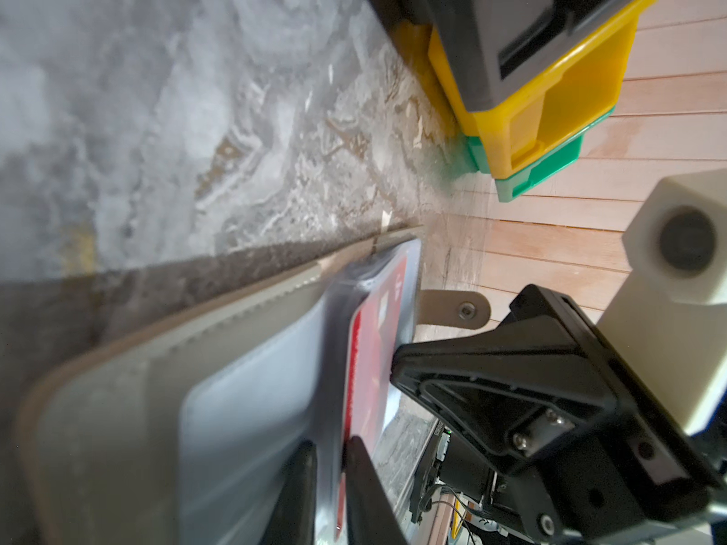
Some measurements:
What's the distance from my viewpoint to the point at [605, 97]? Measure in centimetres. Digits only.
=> 19.3
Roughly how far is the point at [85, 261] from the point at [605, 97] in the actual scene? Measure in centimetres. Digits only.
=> 25.0
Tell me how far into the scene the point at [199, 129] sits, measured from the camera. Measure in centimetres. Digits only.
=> 4.9
